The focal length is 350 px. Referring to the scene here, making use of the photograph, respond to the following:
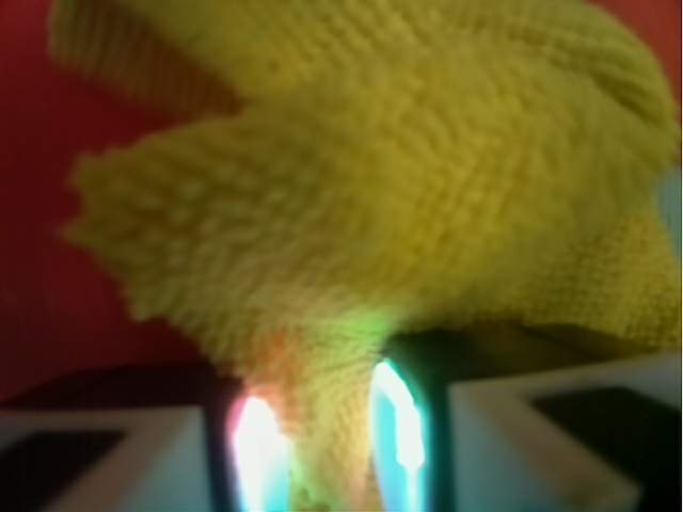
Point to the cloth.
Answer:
[363, 192]

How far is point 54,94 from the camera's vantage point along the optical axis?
5.8 centimetres
